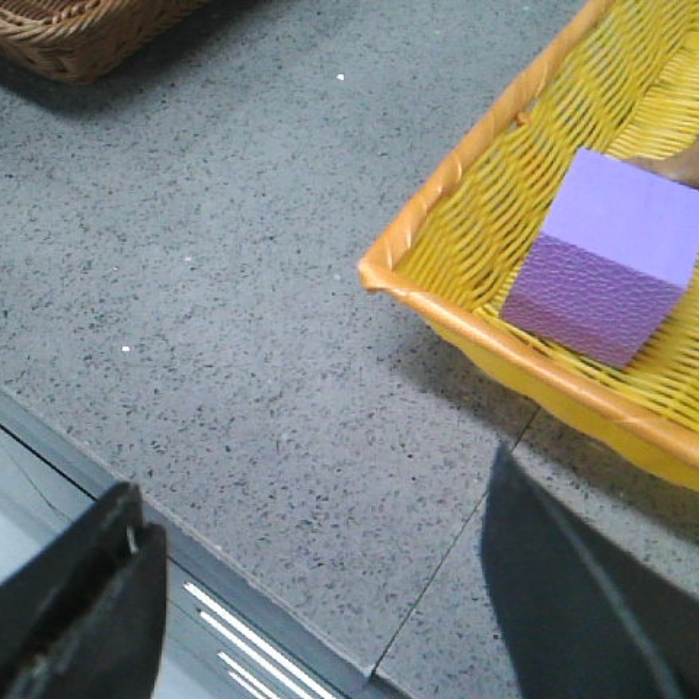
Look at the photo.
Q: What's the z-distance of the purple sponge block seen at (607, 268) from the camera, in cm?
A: Estimated at 28.7 cm.
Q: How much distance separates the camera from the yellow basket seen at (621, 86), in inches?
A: Roughly 16.7 in.
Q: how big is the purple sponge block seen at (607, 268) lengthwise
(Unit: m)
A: It's 0.082 m long.
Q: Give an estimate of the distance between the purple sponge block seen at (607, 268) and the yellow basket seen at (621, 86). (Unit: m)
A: I get 0.192 m.
